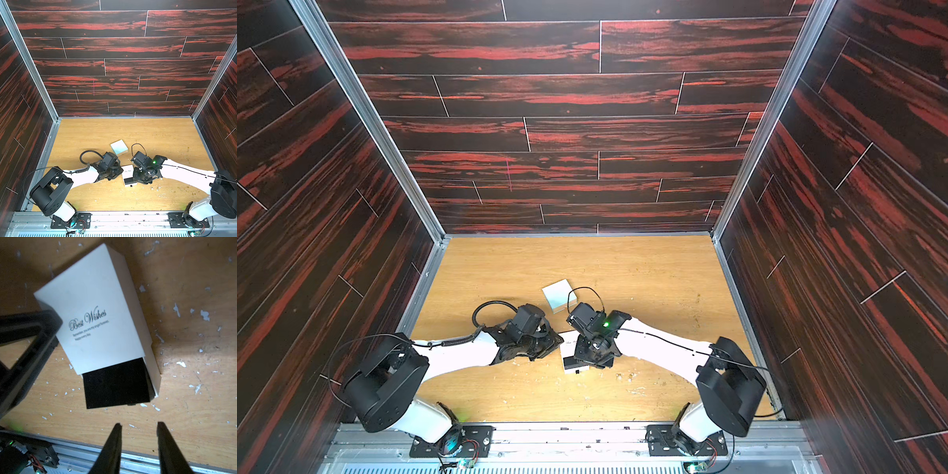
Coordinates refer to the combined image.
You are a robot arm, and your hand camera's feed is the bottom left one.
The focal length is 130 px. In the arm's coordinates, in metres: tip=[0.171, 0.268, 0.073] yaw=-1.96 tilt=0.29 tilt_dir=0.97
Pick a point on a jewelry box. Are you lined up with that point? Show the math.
Jewelry box: pixel (96, 308)
Where the gripper would land: (155, 378)
Error right in the picture ≈ -0.046 m
Error up in the picture ≈ 0.074 m
Picture right, in the arm's axes = (cos(yaw), sin(yaw)) = (cos(-1.96), sin(-1.96)) = (-0.379, -0.925)
Picture up, in the arm's axes = (-sin(yaw), cos(yaw)) = (0.925, -0.379)
Move = error right × picture right + error up × picture up = -0.046 × (-0.379, -0.925) + 0.074 × (0.925, -0.379) = (0.086, 0.015) m
Goal = tip + move = (0.171, 0.268) + (0.086, 0.015) = (0.257, 0.283) m
Distance to move = √(0.086² + 0.015²) = 0.087 m
Lined up (within 0.02 m)? 0.087 ≥ 0.02, so no
